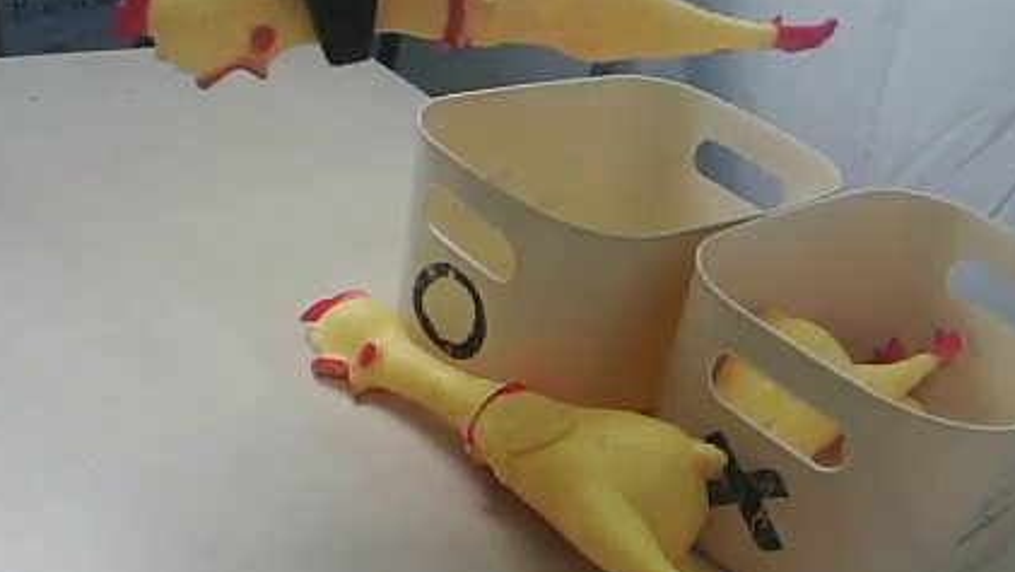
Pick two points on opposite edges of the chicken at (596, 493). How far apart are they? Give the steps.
True size ≈ 7.2 cm
Edge pixels: (567, 536), (650, 417)
Apparent size = sqrt((650 - 567)^2 + (536 - 417)^2) = 145 px
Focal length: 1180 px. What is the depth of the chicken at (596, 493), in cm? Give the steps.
Depth = focal length * true size / apparent size = 1180 * 7.2 / 145 = 58.6 cm
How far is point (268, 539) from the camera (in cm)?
57.5
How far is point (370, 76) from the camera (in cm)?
110.3
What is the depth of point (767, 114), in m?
1.014
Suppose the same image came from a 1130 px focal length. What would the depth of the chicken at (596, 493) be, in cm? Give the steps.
Depth = focal length * true size / apparent size = 1130 * 7.2 / 145 = 56.1 cm
